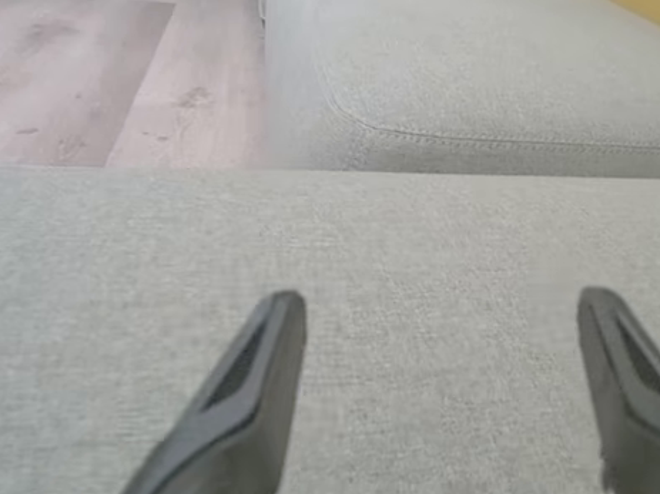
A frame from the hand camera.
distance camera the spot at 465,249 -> 28.3 centimeters
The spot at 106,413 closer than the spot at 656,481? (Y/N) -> N
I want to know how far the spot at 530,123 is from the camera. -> 55.7 centimeters
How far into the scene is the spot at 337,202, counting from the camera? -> 32.8 centimeters
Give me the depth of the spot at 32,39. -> 172.0 centimeters
